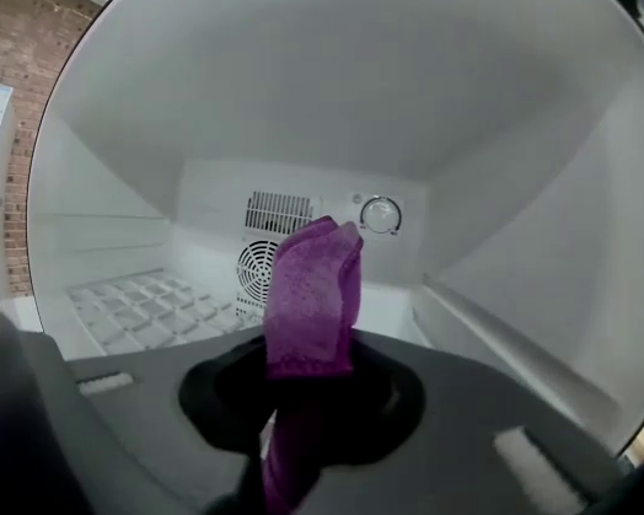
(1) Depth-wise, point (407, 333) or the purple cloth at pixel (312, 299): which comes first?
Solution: Weighing point (407, 333) against the purple cloth at pixel (312, 299) for camera distance, the nearer is the purple cloth at pixel (312, 299).
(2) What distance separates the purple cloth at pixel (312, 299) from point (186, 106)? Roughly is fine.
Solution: The distance of the purple cloth at pixel (312, 299) from point (186, 106) is about 145 millimeters.
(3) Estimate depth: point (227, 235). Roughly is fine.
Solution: The scene depth at point (227, 235) is 218 millimeters.
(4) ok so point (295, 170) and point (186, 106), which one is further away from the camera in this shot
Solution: From the camera's viewpoint, the farther of point (295, 170) and point (186, 106) is point (295, 170).
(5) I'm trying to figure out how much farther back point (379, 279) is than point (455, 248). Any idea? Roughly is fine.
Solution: Taking point (455, 248) as the reference, point (379, 279) is farther away by 73 millimeters.
